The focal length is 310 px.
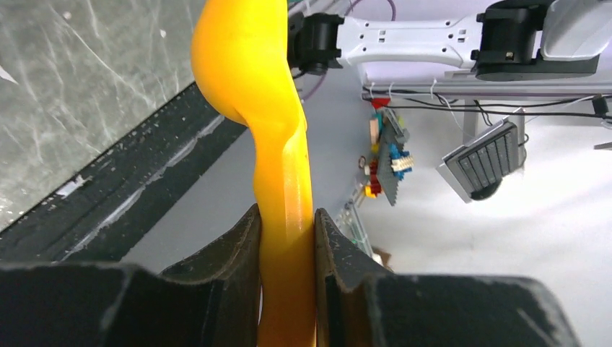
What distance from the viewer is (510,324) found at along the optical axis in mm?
31

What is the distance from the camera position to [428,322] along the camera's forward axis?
31 millimetres

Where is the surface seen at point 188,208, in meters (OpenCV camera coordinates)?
(-0.182, 0.051, 0.482)

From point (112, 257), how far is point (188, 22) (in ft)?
1.108

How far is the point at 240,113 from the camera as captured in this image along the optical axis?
0.128 m

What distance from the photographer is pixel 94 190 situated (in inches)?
14.97

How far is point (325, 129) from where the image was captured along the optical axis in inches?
29.28

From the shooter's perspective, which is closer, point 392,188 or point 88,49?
point 88,49

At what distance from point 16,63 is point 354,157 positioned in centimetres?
72.0

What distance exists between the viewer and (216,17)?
126 millimetres

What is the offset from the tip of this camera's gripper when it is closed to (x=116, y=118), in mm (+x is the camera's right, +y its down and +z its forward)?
(-231, -88, 239)

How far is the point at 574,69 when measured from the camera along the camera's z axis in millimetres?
370

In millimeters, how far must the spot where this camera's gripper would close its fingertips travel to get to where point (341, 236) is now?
48

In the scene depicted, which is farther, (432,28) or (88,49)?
(432,28)

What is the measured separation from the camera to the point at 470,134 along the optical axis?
820 millimetres

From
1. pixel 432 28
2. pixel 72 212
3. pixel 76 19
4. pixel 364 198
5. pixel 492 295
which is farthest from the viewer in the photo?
pixel 364 198

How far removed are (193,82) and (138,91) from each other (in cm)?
8.5

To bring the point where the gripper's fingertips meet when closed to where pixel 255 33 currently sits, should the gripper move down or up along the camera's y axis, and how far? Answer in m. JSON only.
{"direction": "up", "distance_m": 0.075}

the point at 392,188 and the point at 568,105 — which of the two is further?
the point at 392,188

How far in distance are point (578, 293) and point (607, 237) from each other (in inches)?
15.19

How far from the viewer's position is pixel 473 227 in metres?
1.349

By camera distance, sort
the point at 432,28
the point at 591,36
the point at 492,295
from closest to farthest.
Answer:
the point at 492,295 → the point at 591,36 → the point at 432,28

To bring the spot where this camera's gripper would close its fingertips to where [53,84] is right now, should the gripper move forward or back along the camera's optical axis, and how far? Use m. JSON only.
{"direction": "forward", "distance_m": 0.184}

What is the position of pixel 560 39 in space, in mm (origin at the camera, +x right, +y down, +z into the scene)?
(272, -145, 329)

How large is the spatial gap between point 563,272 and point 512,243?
21.9 cm

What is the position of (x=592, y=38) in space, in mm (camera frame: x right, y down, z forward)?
(294, -139, 315)

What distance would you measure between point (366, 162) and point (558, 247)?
886 mm
